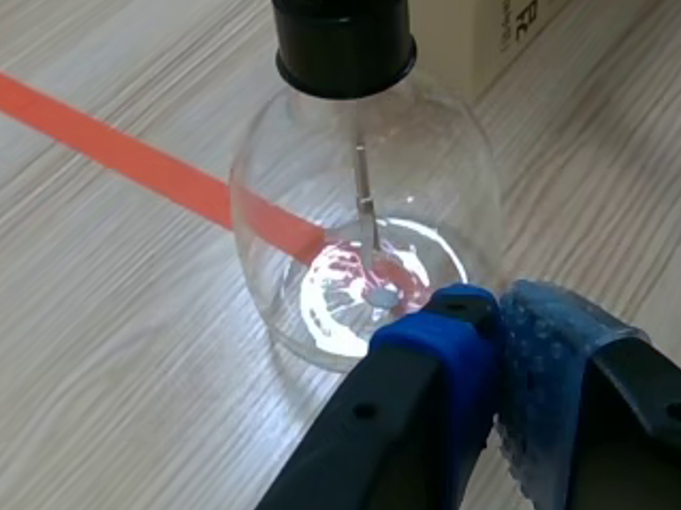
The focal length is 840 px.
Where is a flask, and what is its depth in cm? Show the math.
Pixel: (366, 195)
Edges: (237, 151), (448, 99)
Span in pixels = √((448 - 237)² + (151 - 99)²) = 217 px
Physical span ≈ 6.9 cm
Distance from the camera = focal length × physical span / span in pixels = 840 × 6.9 / 217 = 26.7 cm
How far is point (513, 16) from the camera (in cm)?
38.7
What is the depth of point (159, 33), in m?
0.437
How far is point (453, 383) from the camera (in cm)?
9.7
